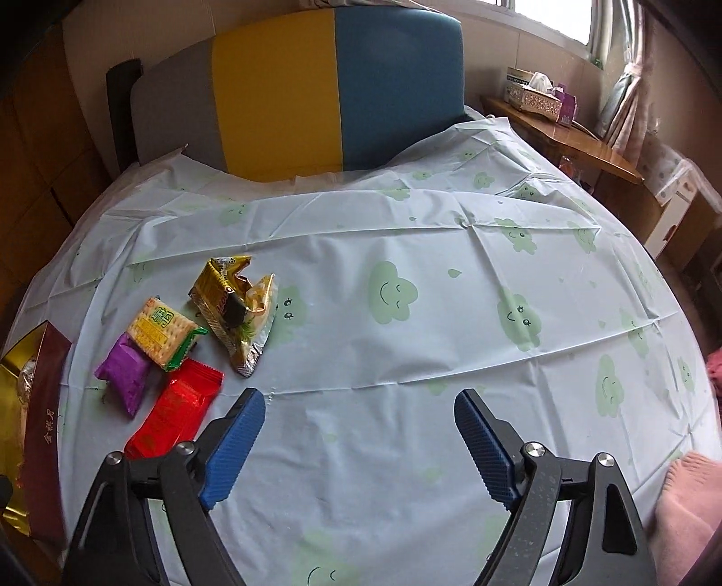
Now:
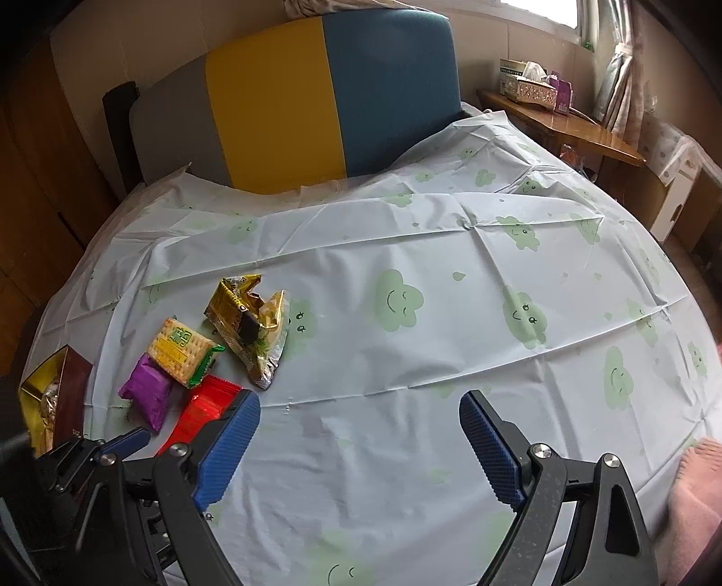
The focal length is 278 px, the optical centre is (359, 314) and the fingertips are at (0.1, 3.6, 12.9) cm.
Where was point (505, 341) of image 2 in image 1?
[499, 342]
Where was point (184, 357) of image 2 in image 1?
[165, 338]
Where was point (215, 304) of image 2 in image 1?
[201, 286]
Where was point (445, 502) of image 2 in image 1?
[435, 504]
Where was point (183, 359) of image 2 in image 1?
[164, 340]
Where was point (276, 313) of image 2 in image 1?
[264, 297]
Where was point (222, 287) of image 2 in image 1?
[209, 268]
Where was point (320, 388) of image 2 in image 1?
[306, 378]
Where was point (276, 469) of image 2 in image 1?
[256, 462]
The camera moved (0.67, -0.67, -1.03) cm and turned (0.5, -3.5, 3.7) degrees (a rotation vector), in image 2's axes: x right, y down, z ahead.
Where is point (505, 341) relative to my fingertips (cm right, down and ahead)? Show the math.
In image 1: (499, 342)
Lens distortion: too large to triangulate
Depth by eye ~ 22.0 cm
Right of the camera ~ 12.9 cm
Down from the camera ~ 2.4 cm
From the fingertips = (right, down, depth) - fingertips = (12.9, 2.4, 22.0) - (0.1, 3.6, 12.9) = (12.8, -1.2, 9.1) cm
Between the fingers? no
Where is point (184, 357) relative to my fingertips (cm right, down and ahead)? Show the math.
In image 1: (165, 338)
Lens distortion: too large to triangulate
Depth by eye ~ 21.7 cm
Right of the camera ~ -16.0 cm
Down from the camera ~ 3.9 cm
From the fingertips = (right, down, depth) - fingertips = (-16.0, 3.9, 21.7) - (0.1, 3.6, 12.9) = (-16.1, 0.3, 8.8) cm
Between the fingers? no
